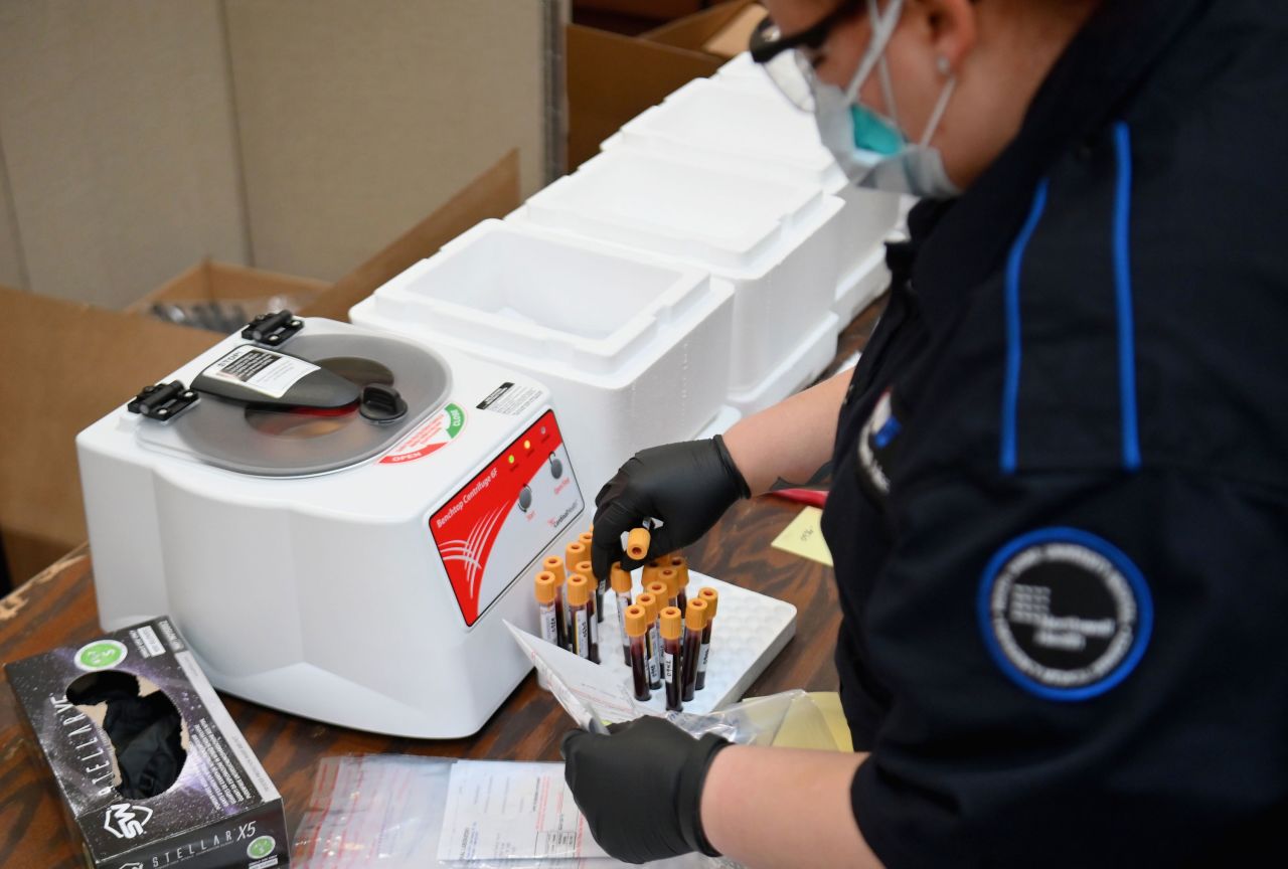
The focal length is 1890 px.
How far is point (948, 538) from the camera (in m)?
0.98
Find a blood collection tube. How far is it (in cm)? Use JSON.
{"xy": [671, 658], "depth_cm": 138.0}
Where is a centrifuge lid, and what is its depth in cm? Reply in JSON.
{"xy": [309, 425], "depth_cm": 141.1}
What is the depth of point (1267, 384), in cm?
94.9
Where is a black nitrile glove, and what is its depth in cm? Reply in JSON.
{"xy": [665, 499], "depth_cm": 140.8}
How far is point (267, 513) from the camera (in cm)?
133.2
